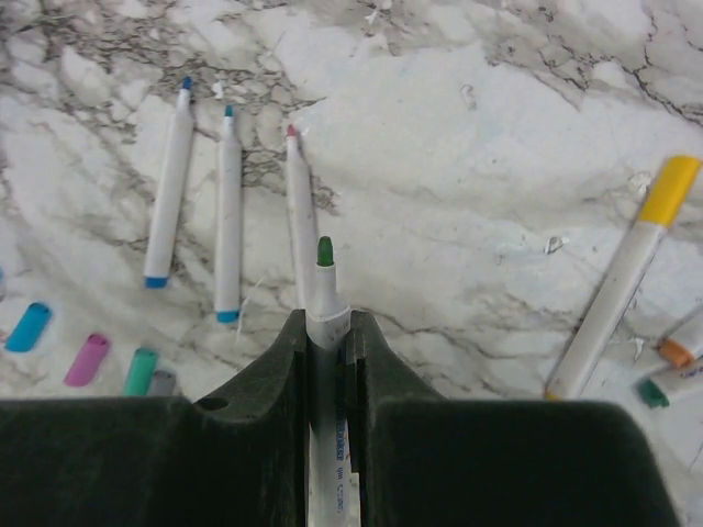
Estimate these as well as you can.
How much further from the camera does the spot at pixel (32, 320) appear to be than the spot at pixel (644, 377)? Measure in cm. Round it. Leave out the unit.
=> 6
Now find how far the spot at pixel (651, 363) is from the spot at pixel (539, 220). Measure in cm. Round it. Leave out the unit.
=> 8
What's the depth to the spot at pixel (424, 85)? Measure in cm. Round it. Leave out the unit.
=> 20
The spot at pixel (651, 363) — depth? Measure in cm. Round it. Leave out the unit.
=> 19
